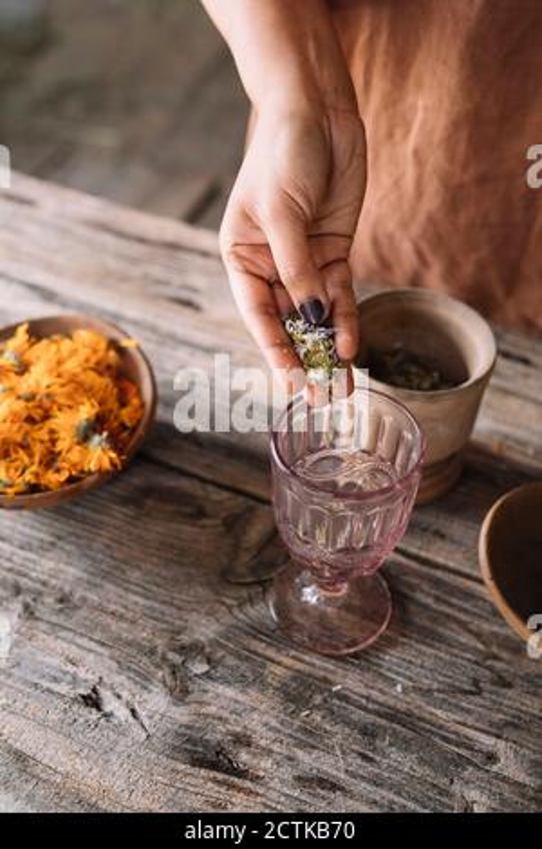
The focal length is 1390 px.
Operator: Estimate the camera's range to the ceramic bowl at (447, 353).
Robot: About 88.9 centimeters.
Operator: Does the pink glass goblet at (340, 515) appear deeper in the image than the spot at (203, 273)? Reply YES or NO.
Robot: NO.
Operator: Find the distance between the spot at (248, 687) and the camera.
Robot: About 78.2 centimeters.
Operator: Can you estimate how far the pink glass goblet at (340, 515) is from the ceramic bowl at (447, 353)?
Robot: About 17.7 centimeters.
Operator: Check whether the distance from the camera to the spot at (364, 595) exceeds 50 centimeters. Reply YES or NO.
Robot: YES.
